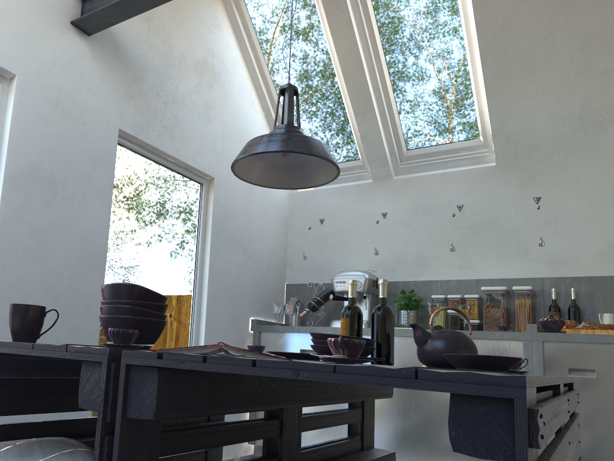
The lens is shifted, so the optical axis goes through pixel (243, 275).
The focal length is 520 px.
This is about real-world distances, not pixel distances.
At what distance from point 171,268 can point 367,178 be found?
2.05 meters

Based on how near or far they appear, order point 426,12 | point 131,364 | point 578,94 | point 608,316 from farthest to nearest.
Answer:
1. point 426,12
2. point 578,94
3. point 608,316
4. point 131,364

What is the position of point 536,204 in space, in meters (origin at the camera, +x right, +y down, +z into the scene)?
(2.15, -0.51, 3.81)

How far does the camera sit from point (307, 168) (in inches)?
87.0

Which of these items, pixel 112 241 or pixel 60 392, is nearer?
pixel 60 392

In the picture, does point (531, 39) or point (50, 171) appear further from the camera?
point (531, 39)

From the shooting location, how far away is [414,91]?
4102 mm

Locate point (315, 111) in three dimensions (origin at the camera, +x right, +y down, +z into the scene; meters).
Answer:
(0.66, -1.43, 4.57)

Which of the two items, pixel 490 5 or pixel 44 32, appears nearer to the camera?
pixel 44 32

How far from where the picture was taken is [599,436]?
9.72 ft

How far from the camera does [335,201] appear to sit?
15.5 ft

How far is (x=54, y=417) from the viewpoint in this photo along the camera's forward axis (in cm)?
277

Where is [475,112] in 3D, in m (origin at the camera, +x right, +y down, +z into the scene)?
(1.79, -1.24, 4.01)

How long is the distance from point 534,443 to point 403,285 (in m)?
3.69

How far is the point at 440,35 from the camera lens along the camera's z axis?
3.78 meters

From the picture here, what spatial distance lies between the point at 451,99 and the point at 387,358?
2.79 meters

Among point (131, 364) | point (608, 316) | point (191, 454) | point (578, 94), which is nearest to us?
point (131, 364)

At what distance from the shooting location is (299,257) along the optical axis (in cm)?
485

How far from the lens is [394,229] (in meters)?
4.38

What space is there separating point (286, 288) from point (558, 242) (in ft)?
7.18

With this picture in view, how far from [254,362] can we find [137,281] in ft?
8.41

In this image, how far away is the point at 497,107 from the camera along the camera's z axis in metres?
3.75

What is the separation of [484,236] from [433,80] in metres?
1.24
